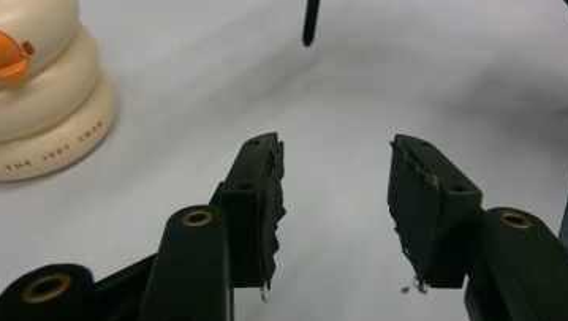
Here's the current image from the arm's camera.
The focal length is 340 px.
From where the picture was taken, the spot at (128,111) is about 253 millimetres away.
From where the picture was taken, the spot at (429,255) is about 77 millimetres away.
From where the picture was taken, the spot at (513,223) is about 67 millimetres away.
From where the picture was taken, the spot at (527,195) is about 232 millimetres away.
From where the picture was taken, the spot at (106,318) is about 63 millimetres away.
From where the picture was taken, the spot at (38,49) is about 165 millimetres away.
